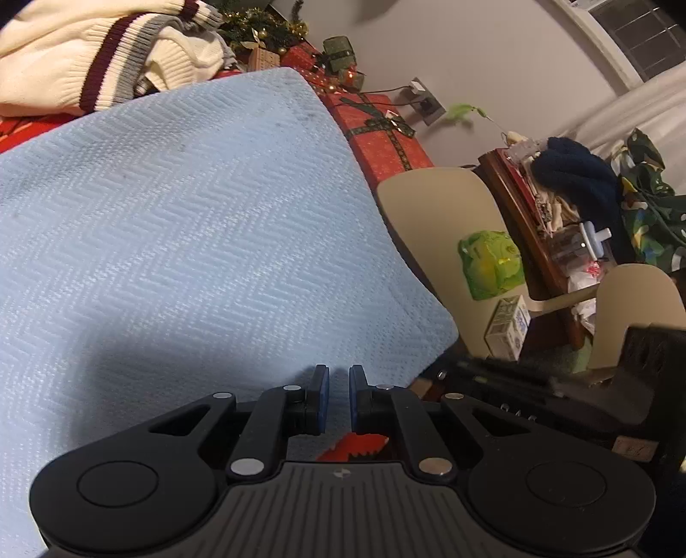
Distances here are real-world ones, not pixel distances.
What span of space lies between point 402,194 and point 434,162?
0.777 metres

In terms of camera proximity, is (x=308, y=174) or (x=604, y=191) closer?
(x=308, y=174)

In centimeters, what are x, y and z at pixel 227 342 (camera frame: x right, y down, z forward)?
(-6.0, 2.1, 15.5)

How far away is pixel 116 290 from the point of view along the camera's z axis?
0.129 metres

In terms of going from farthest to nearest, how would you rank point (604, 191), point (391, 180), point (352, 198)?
point (604, 191), point (391, 180), point (352, 198)

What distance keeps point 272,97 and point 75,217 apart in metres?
0.146

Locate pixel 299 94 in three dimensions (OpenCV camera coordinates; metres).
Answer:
(-0.032, -0.145, 0.191)

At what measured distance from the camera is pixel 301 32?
113.2 centimetres

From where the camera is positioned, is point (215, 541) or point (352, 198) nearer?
point (215, 541)

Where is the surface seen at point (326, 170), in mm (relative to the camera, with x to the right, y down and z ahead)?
(-12, -84, 195)

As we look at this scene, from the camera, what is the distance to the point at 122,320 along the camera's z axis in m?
0.128

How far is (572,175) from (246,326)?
2.633 ft

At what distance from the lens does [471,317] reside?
506 millimetres

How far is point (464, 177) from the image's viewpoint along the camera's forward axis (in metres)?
0.616

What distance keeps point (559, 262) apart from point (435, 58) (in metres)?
0.886

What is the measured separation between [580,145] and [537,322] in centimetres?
47.9

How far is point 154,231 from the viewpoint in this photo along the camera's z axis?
0.143 m

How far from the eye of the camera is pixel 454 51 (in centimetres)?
86.4

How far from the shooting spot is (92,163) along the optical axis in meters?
0.121

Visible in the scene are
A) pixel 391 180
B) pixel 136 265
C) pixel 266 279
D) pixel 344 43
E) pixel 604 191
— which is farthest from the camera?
pixel 344 43

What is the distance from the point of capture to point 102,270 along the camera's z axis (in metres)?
0.125

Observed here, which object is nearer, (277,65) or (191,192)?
(191,192)

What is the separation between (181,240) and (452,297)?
425mm
